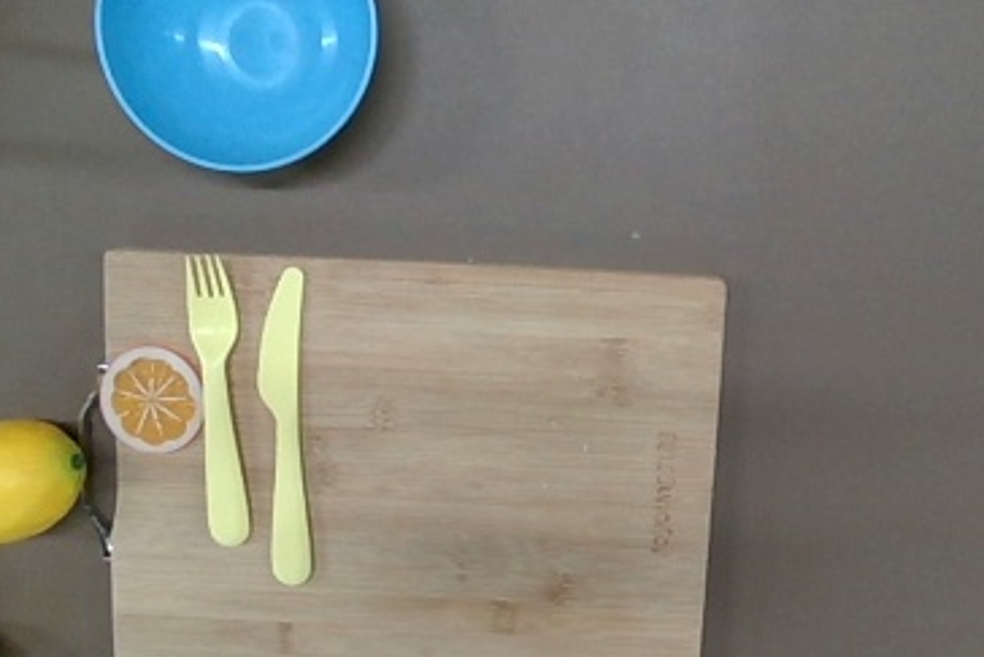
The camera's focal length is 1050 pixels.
Comparing the orange near (150, 398) with the wooden cutting board near (509, 425), is it an error to call the orange near (150, 398) the larger one?
Yes.
Two boxes are each made to snugly fit one item, the orange near (150, 398) or the wooden cutting board near (509, 425). Which box is made for the wooden cutting board near (509, 425), the smaller box or the bigger box?
The bigger box.
